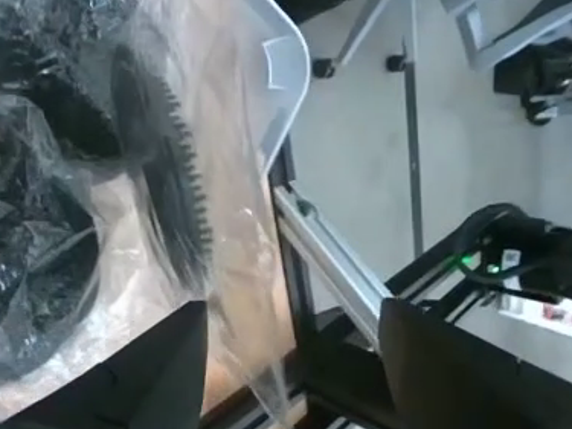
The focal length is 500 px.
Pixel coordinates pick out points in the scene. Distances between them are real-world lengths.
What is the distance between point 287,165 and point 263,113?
94mm

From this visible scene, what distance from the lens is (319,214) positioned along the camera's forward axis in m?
0.298

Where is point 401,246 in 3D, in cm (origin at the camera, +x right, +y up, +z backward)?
(48.8, -13.7, -213.0)

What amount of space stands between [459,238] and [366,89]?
4.579 ft

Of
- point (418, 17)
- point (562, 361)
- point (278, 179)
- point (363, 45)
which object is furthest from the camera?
point (562, 361)

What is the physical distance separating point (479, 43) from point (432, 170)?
1.010 meters

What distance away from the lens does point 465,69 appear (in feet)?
7.347

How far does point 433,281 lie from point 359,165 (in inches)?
55.70

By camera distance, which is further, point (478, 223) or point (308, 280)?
point (478, 223)

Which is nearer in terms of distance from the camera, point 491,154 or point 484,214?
point 484,214

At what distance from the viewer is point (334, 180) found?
1.721 metres

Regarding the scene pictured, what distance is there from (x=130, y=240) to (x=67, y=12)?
0.078 metres

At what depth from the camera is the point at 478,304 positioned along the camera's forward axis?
18.74 inches

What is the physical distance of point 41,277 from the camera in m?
0.149

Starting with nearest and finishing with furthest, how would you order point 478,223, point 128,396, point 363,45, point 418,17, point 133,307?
point 128,396 < point 133,307 < point 478,223 < point 363,45 < point 418,17

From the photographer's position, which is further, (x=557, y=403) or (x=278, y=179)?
(x=278, y=179)

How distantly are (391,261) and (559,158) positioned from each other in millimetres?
1696

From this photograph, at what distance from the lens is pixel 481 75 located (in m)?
2.355

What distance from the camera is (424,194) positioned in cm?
218.2

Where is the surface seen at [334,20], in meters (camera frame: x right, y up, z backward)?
(0.146, 0.591, -1.533)

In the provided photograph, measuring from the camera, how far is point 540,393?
0.066 m

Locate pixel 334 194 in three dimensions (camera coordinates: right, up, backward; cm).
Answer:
(16.6, 6.8, -173.7)

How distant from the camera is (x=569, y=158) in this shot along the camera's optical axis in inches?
124.96
